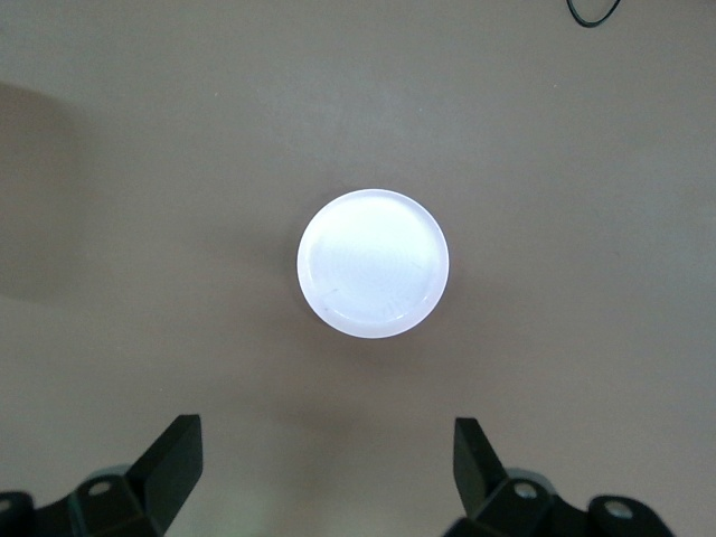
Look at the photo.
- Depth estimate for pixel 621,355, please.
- ~57.2cm.
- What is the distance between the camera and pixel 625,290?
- ~55.6cm.
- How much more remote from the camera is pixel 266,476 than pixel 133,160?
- ~8.2cm.
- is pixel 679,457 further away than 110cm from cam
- No.
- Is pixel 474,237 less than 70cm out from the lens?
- Yes.
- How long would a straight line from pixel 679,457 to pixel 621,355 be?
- ~18.0cm.
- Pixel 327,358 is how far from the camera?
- ~57.3cm.
